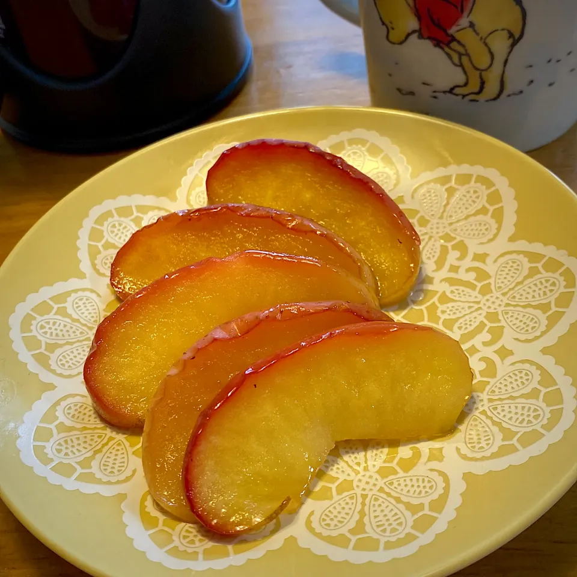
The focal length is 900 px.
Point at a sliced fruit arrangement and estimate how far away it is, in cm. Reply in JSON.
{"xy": [270, 353], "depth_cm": 22.1}
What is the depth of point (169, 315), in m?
0.238
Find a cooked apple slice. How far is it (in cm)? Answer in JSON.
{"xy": [192, 318], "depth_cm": 23.6}
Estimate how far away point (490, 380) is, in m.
0.232
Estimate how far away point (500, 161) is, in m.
0.272
